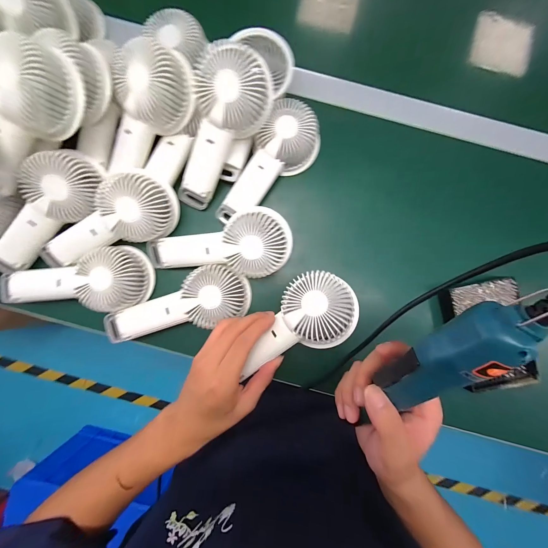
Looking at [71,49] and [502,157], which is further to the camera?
[502,157]

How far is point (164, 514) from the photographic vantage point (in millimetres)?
238

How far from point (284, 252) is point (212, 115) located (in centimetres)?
17.5

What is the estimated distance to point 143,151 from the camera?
0.993ft

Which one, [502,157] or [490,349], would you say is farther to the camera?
[502,157]

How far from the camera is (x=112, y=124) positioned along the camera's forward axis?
31.6 centimetres

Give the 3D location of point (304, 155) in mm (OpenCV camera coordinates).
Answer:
(39, -153, 309)

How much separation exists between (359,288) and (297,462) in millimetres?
557

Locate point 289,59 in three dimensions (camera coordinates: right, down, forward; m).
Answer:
(0.019, -0.271, 0.301)

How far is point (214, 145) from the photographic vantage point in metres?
0.28

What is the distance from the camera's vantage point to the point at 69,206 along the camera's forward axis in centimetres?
29.1

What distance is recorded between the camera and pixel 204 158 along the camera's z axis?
292mm

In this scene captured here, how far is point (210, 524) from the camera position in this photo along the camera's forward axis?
23.2cm

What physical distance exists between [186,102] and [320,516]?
1.524 feet

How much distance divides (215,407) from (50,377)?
1227 mm

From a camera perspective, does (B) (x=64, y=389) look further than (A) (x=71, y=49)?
Yes

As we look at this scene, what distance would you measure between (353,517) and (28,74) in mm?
529

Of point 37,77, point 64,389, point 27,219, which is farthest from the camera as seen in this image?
point 64,389

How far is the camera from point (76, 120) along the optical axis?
0.856ft

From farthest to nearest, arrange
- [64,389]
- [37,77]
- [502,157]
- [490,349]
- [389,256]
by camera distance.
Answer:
[64,389] → [389,256] → [502,157] → [37,77] → [490,349]

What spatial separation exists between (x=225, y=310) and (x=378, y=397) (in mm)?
184

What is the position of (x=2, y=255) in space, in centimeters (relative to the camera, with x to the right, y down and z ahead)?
(-34.2, -2.3, 30.0)

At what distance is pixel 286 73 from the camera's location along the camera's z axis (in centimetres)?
30.4
